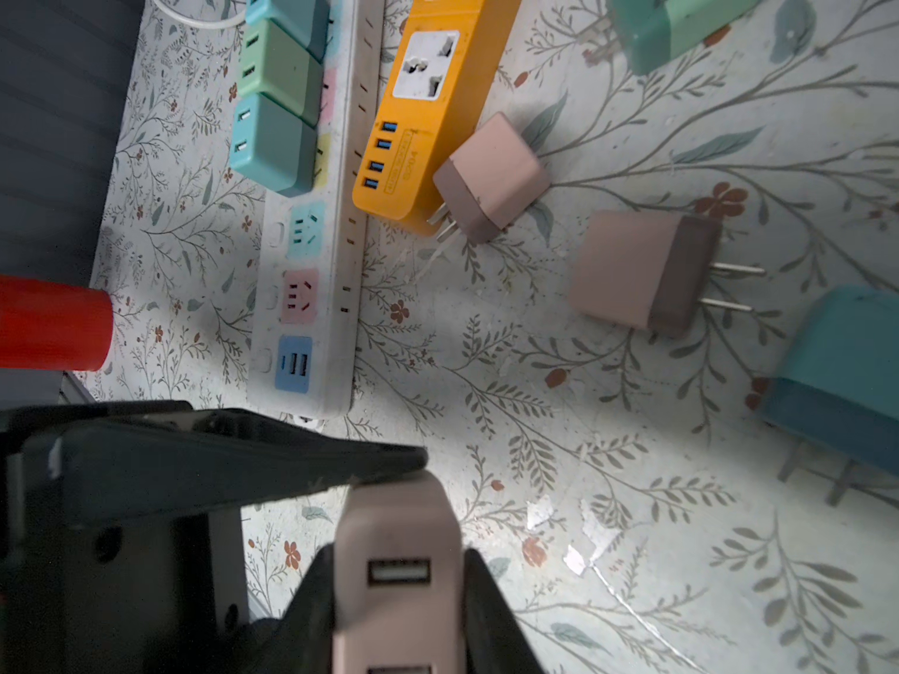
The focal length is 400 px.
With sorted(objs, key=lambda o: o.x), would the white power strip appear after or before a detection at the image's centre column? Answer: Before
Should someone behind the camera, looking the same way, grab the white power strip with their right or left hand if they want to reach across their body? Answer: Right
